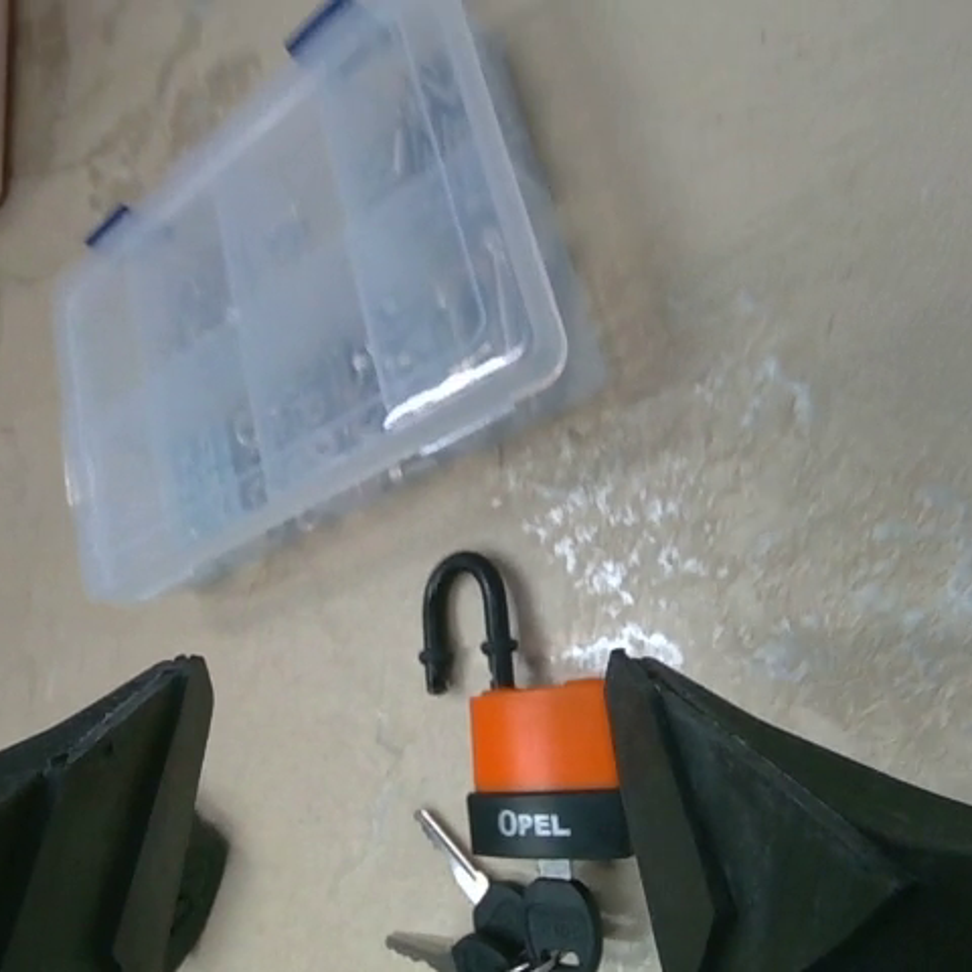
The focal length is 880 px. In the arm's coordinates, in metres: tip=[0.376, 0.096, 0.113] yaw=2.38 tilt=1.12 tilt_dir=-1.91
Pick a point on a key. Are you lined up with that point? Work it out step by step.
Key: at (563, 916)
Spot straight below the gripper: (667, 647)
Offset right in the picture ≈ -0.022 m
Offset up in the picture ≈ -0.067 m
Picture right, in the arm's axes = (cos(yaw), sin(yaw)) = (cos(2.38), sin(2.38)) = (-0.724, 0.690)
Picture up, in the arm's axes = (-sin(yaw), cos(yaw)) = (-0.690, -0.724)
Move = offset right · picture right + offset up · picture up = -0.022 · (-0.724, 0.690) + (-0.067) · (-0.690, -0.724) = (0.062, 0.033) m
Target = tip + move = (0.376, 0.096) + (0.062, 0.033) = (0.438, 0.129) m
Length of the move = √(0.062² + 0.033²) = 0.070 m
Lined up (within 0.02 m)? 0.070 ≥ 0.02, so no
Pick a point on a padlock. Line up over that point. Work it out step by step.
Padlock: at (545, 804)
Spot straight below the gripper: (667, 647)
Offset right in the picture ≈ -0.022 m
Offset up in the picture ≈ -0.039 m
Picture right, in the arm's axes = (cos(yaw), sin(yaw)) = (cos(2.38), sin(2.38)) = (-0.724, 0.690)
Picture up, in the arm's axes = (-sin(yaw), cos(yaw)) = (-0.690, -0.724)
Move = offset right · picture right + offset up · picture up = -0.022 · (-0.724, 0.690) + (-0.039) · (-0.690, -0.724) = (0.043, 0.013) m
Target = tip + move = (0.376, 0.096) + (0.043, 0.013) = (0.419, 0.109) m
Length of the move = √(0.043² + 0.013²) = 0.045 m
Lined up to begin with (within 0.02 m)? 0.045 ≥ 0.02, so no
